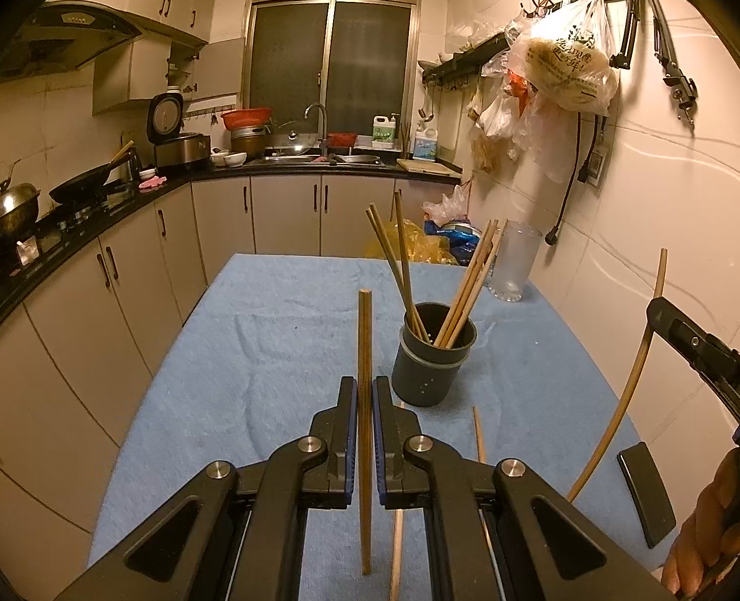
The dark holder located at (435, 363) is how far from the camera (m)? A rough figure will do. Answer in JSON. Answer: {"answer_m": 0.30}
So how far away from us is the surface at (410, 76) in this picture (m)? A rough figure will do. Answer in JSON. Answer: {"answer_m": 1.55}
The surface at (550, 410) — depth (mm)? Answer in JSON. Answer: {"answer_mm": 338}
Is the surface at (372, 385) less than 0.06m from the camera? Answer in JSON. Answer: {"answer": false}
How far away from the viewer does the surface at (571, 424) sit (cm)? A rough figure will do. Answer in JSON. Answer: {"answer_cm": 32}
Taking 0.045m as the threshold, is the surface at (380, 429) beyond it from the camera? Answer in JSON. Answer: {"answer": true}
